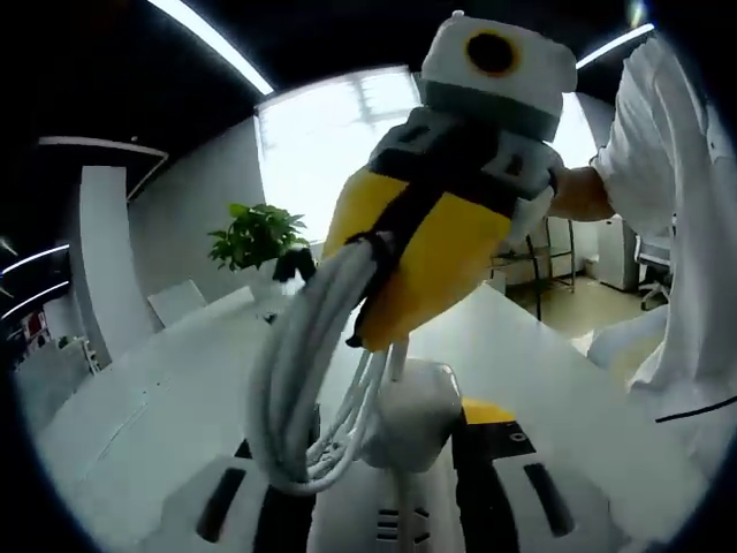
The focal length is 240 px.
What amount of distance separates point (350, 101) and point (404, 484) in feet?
8.916

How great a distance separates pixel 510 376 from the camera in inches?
7.07

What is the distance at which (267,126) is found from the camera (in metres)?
1.951

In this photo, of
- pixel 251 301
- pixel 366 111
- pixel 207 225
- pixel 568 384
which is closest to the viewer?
pixel 568 384

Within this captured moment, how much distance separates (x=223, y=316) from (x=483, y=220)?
851 mm

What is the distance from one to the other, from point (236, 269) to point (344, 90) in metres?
2.262

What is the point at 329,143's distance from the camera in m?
2.032

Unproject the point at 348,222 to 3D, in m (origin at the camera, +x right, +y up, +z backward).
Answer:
(-0.009, 0.019, -0.067)

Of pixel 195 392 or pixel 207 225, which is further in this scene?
pixel 207 225

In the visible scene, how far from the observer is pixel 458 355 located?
0.235 metres

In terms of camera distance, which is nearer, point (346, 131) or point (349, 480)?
point (349, 480)

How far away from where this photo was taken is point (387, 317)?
63mm

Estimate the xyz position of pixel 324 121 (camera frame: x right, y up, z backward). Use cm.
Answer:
(-55.1, 169.4, -196.0)

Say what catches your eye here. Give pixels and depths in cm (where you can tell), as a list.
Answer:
- potted plant [259, 236]: 72.4 cm
- white desk [138, 402]
- white charger [410, 408]: 9.0 cm

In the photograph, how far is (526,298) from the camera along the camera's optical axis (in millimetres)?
2065

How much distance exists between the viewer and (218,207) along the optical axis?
2.087 meters

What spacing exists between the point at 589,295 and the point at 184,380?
2.804 metres

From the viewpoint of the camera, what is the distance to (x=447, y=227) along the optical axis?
0.199 feet
